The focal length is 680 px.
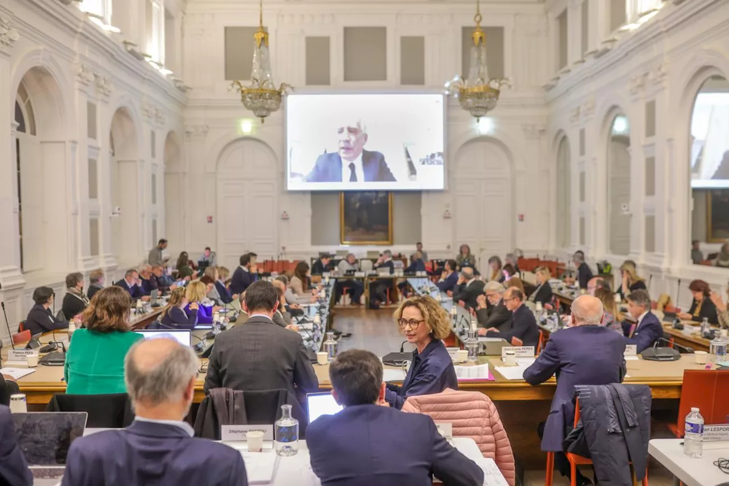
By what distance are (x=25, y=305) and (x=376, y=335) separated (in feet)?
17.7

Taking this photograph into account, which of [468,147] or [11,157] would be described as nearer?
[11,157]

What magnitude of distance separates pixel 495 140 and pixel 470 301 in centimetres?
973

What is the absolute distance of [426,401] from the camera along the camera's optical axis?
336 centimetres

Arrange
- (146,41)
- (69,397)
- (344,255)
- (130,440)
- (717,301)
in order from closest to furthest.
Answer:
1. (130,440)
2. (69,397)
3. (717,301)
4. (146,41)
5. (344,255)

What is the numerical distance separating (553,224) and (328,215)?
616cm

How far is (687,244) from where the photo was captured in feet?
36.1

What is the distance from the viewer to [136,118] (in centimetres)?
1436

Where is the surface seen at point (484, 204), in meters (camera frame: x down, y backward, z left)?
(-1.08, -18.91, -3.35)

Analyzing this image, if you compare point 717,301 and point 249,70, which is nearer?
point 717,301

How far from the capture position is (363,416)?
2443 millimetres

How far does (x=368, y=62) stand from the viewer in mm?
18531

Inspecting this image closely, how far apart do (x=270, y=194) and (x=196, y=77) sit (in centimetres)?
369

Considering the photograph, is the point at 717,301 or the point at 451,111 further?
the point at 451,111

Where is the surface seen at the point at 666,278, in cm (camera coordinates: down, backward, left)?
(59, -1128, -503)

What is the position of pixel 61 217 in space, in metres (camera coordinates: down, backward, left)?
(-0.41, -10.88, 4.86)

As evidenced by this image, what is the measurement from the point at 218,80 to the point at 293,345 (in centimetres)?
1557

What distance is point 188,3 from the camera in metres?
18.1

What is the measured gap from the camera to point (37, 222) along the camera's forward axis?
10.8 meters

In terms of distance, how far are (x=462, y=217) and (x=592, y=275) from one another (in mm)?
6422

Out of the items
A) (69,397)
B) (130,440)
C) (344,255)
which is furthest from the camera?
(344,255)

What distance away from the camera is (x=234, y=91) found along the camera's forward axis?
1839 cm

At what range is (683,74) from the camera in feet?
34.8
